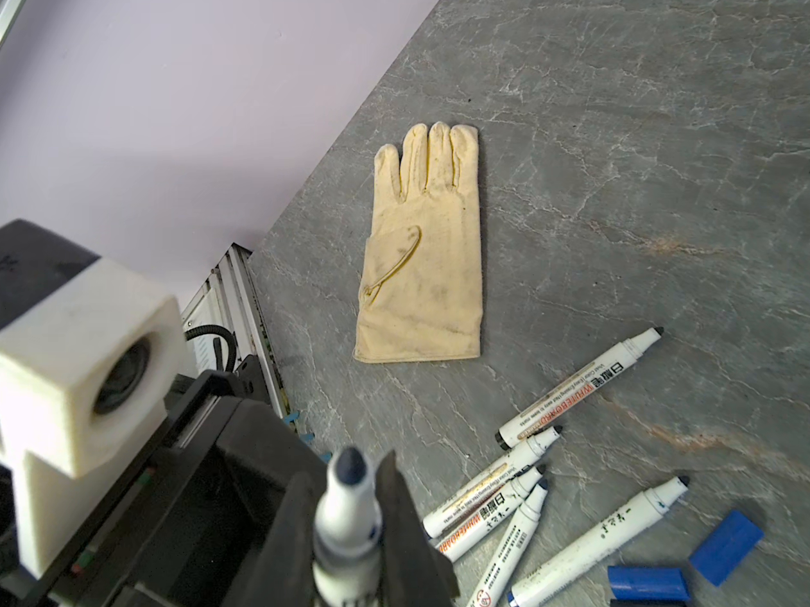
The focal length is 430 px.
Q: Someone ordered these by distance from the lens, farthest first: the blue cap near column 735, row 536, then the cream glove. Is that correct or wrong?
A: Wrong
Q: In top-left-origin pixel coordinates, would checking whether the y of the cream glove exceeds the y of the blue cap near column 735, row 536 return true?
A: No
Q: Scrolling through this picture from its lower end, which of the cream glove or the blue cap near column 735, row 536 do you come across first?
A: The blue cap
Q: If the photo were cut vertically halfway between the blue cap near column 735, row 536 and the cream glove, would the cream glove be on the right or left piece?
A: Left
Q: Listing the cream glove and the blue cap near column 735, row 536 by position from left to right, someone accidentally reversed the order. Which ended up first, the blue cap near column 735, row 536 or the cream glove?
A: The blue cap
